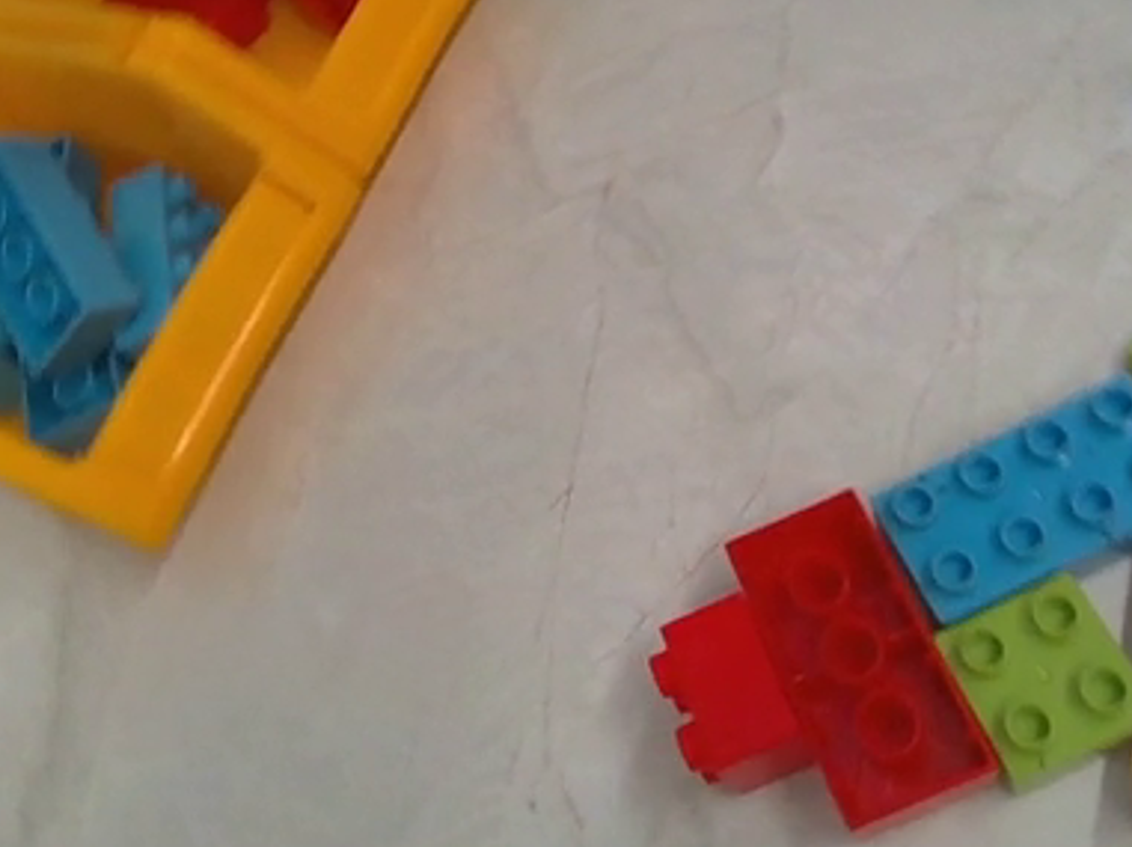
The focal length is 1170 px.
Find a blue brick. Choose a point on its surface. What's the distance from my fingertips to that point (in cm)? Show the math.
Where the fingertips would meet: pixel (557, 718), depth ≈ 9.3 cm
Blue brick: pixel (1094, 474), depth ≈ 24.8 cm
Ahead = object depth − fingertip depth = 24.8 − 9.3 = 15.5 cm
Right of the fingertips ≈ 11.6 cm
Down from the fingertips ≈ 0.7 cm
Distance = √(ahead² + right² + down²) = √(15.5² + 11.6² + 0.7²) = 19.4 cm
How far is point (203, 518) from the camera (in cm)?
33.6
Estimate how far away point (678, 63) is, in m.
0.37
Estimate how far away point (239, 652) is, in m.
0.31
